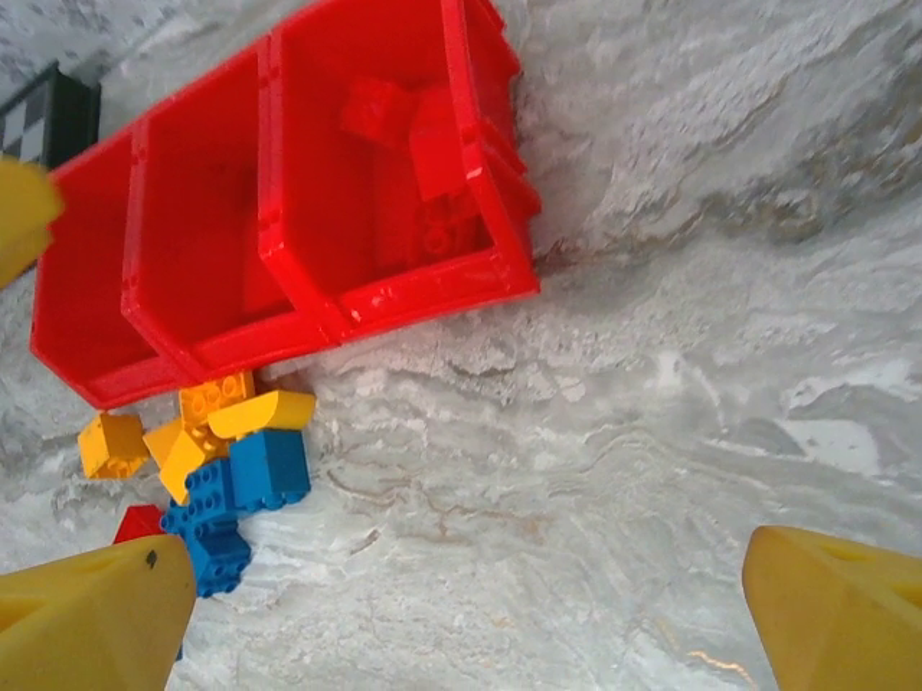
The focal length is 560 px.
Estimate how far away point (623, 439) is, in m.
0.260
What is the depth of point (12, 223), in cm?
16.0
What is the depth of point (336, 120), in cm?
33.0
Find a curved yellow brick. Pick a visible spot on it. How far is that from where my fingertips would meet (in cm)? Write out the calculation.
Where the fingertips would meet: at (469, 559), depth: about 9.3 cm
Curved yellow brick: at (280, 409), depth: about 33.4 cm
Forward = object depth - fingertip depth = 33.4 - 9.3 = 24.1 cm
Right of the fingertips: about -11.0 cm
Down from the fingertips: about 0.2 cm
Total distance = sqrt(forward^2 + right^2 + down^2) = sqrt(24.1^2 + (-11.0)^2 + 0.2^2) = 26.5 cm
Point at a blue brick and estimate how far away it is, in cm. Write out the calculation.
Position in the image: (270, 457)
Edges: (264, 429), (274, 508)
Size in the image = sqrt((274 - 264)^2 + (508 - 429)^2) = 80 px
Physical size: about 4.7 cm
Distance = focal length * physical size / size in the image = 560 * 4.7 / 80 = 32.9 cm
